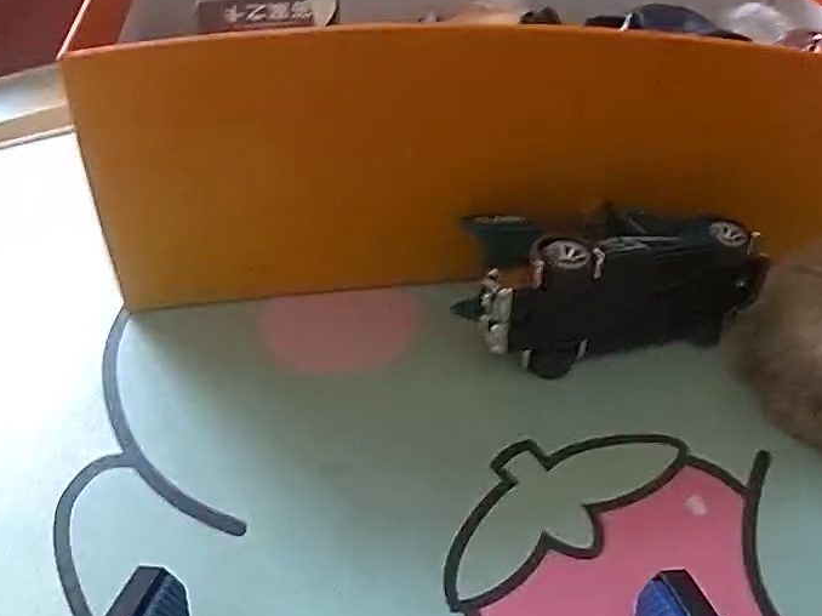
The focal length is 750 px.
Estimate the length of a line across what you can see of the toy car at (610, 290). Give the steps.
Physical size ≈ 3.2 cm
Opposite edges: (604, 209), (615, 350)
Size in pixels = √((615 - 604)² + (350 - 209)²) = 141 px
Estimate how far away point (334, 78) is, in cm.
12.8
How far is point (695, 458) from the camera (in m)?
0.15
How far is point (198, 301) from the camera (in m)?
0.17
